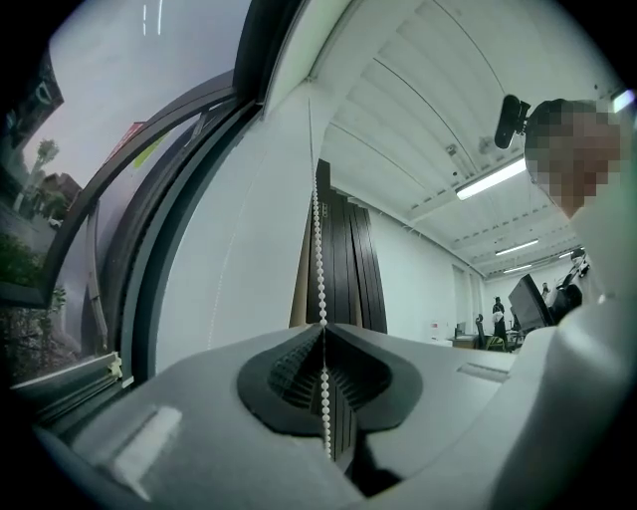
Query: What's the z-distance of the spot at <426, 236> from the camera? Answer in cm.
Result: Approximately 271.4 centimeters
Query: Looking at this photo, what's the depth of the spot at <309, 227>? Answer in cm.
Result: Approximately 42.2 centimeters
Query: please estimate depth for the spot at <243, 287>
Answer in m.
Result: Approximately 0.264 meters
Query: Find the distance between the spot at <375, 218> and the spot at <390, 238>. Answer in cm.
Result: Approximately 38.4 centimeters
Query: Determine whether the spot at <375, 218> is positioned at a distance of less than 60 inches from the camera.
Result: No
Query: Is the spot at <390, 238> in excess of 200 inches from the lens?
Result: No
